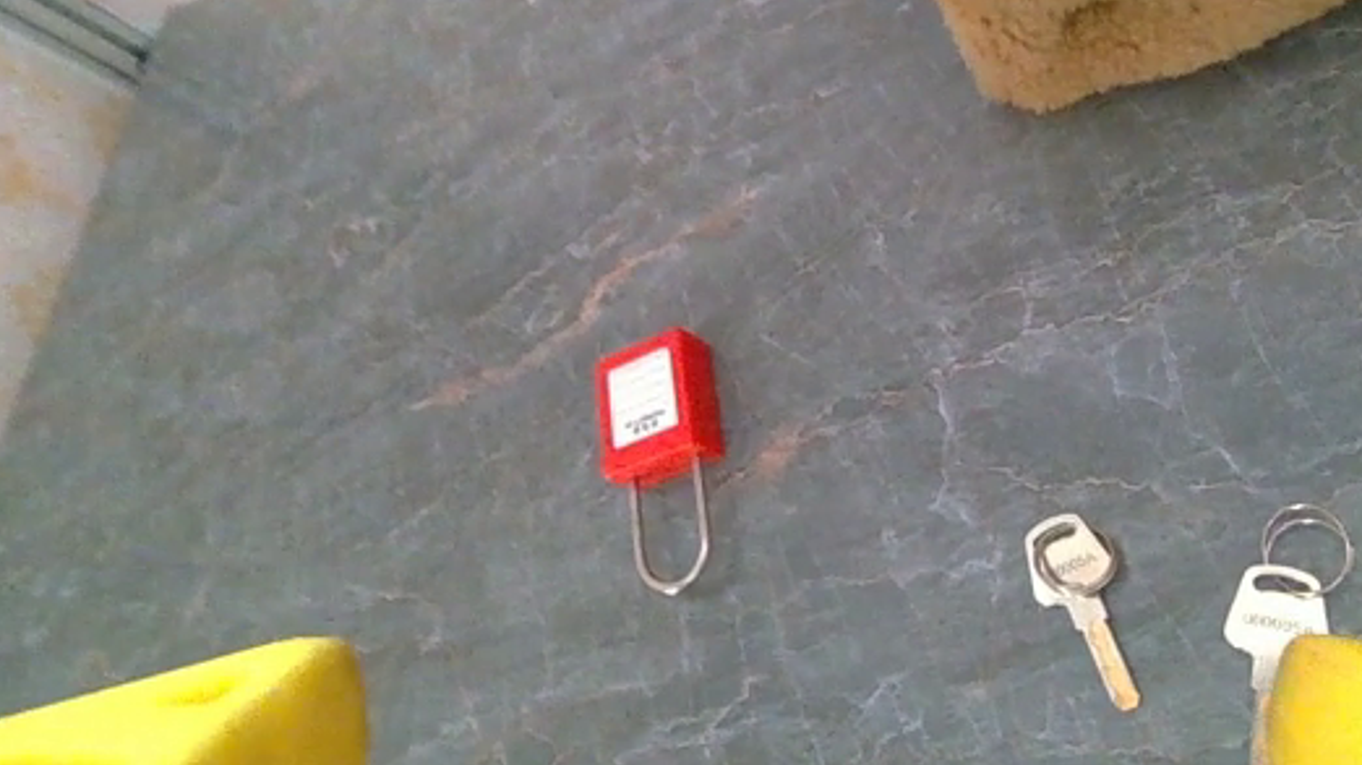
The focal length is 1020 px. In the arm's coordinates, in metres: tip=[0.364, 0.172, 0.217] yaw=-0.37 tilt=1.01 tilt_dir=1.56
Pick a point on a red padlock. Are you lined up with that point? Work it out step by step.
Red padlock: pixel (656, 387)
Going straight down, the gripper lands at: (1215, 761)
Offset right in the image ≈ -0.160 m
Offset up in the image ≈ 0.120 m
Image right, in the arm's axes = (cos(yaw), sin(yaw)) = (cos(-0.37), sin(-0.37)) = (0.932, -0.362)
Image up, in the arm's axes = (-sin(yaw), cos(yaw)) = (0.362, 0.932)
Move = offset right × image right + offset up × image up = -0.160 × (0.932, -0.362) + 0.120 × (0.362, 0.932) = (-0.106, 0.170) m
New position = tip + move = (0.364, 0.172) + (-0.106, 0.170) = (0.258, 0.342) m
Length of the move = √((-0.106)² + 0.170²) = 0.200 m
Lined up (within 0.02 m)? 0.200 ≥ 0.02, so no
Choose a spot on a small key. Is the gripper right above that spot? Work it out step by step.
Small key: pixel (1078, 557)
Going straight down, the gripper lands at: (1215, 761)
Offset right in the image ≈ -0.027 m
Offset up in the image ≈ 0.052 m
Image right, in the arm's axes = (cos(yaw), sin(yaw)) = (cos(-0.37), sin(-0.37)) = (0.932, -0.362)
Image up, in the arm's axes = (-sin(yaw), cos(yaw)) = (0.362, 0.932)
Move = offset right × image right + offset up × image up = -0.027 × (0.932, -0.362) + 0.052 × (0.362, 0.932) = (-0.006, 0.058) m
New position = tip + move = (0.364, 0.172) + (-0.006, 0.058) = (0.358, 0.230) m
Length of the move = √((-0.006)² + 0.058²) = 0.058 m
Lined up (within 0.02 m)? 0.058 ≥ 0.02, so no
